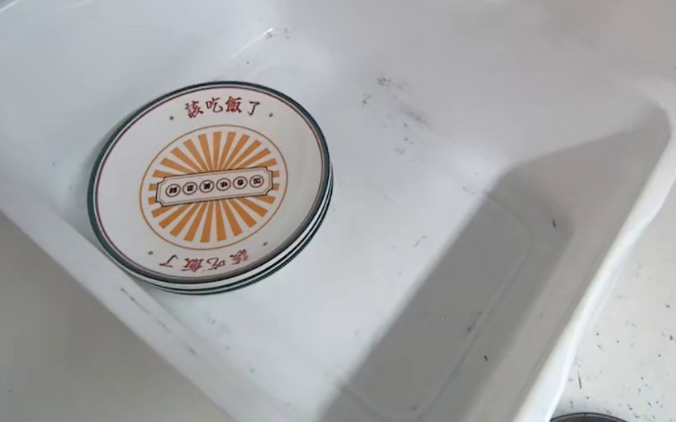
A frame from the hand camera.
Depth of the point at (491,145) from the viewer? No need to be exact. -> 48 centimetres
Depth of the orange sunburst plate at (209,188) from the viewer? No need to be exact. -> 47 centimetres
Depth of the point at (200,112) from the viewer? No need to be exact. -> 50 centimetres
Depth of the point at (609,89) from the viewer? No need to be exact. -> 35 centimetres
Depth of the point at (291,109) from the viewer? No need to be exact. -> 49 centimetres
Depth of the point at (203,57) from the viewer? No need to be exact. -> 54 centimetres
depth check: the point at (209,196) vs the point at (463,385), which is farther -> the point at (209,196)
How far from the orange sunburst plate at (209,188) is the point at (291,109)? No need to be exact. -> 9 centimetres
